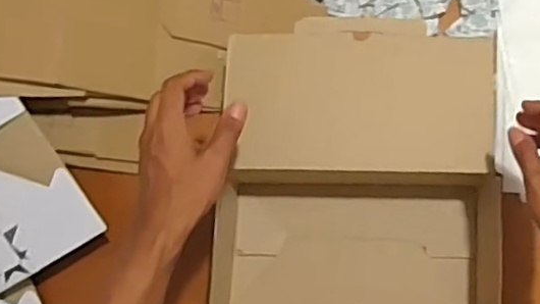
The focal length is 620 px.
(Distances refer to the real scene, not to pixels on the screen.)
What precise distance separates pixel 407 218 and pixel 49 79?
1.381 ft

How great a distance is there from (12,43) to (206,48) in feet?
0.65

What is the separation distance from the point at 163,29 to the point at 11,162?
0.706ft

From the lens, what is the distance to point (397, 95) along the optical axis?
27.06 inches

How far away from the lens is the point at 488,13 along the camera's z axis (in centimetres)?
72.9

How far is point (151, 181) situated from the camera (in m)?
0.52

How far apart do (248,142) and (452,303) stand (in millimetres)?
294

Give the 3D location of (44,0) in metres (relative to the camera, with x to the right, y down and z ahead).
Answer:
(-0.235, -0.160, 0.708)

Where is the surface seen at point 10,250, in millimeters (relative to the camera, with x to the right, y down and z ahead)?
(-269, 104, 699)

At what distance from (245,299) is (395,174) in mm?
225

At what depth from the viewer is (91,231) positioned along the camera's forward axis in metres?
0.70

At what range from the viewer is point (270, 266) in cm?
73.4

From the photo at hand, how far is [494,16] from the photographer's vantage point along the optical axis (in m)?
0.73

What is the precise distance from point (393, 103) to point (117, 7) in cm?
32.4

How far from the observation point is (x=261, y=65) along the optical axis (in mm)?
675

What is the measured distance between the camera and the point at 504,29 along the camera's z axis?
72.6 cm

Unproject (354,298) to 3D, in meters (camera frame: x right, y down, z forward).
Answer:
(0.099, 0.172, 0.725)

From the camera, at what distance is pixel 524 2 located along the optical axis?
0.73m
